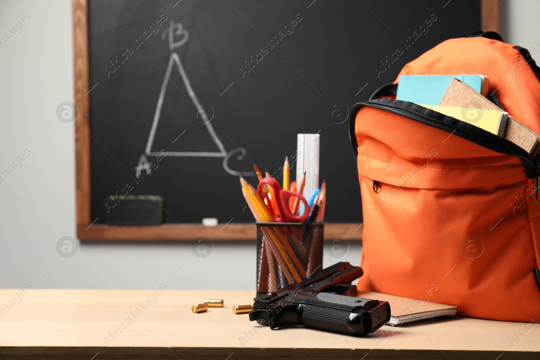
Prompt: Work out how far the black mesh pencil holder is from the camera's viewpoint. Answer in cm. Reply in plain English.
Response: The distance between the lens and the black mesh pencil holder is 83.3 cm.

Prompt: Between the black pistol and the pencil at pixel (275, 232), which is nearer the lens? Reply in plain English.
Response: For the pencil at pixel (275, 232) versus the black pistol, closer to the camera is the black pistol.

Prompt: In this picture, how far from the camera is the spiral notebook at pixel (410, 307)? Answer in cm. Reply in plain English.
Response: The spiral notebook at pixel (410, 307) has a depth from the camera of 72.7 cm.

